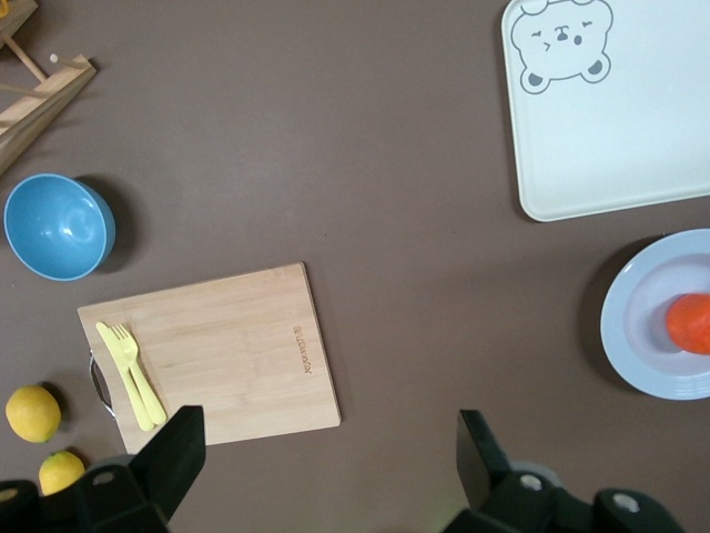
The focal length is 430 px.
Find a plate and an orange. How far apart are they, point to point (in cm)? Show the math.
Plate: pixel (671, 269), depth ≈ 53.8 cm
Orange: pixel (689, 313), depth ≈ 51.5 cm
Gap across the image ≈ 5.4 cm
Depth gap = 53.8 - 51.5 = 2.3 cm
Straight-line distance = √(gap across the image² + depth gap²) = √(5.4² + 2.3²) = 5.9 cm
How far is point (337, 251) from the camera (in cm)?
57.2
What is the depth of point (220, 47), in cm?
53.0
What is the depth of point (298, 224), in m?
0.569
